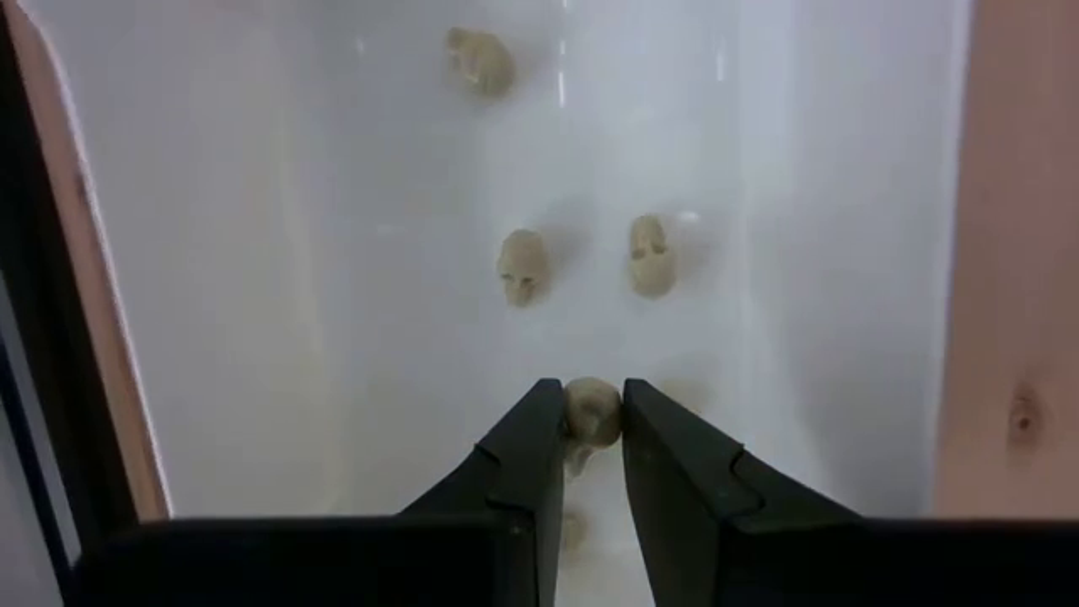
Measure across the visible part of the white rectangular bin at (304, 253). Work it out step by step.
True span ≈ 18.9 cm
Opposite edges: (108, 257), (950, 257)
Span in the image = 950 - 108 = 842 px
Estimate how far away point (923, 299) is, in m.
0.14
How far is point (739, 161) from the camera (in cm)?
13.5
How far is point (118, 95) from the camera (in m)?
0.10
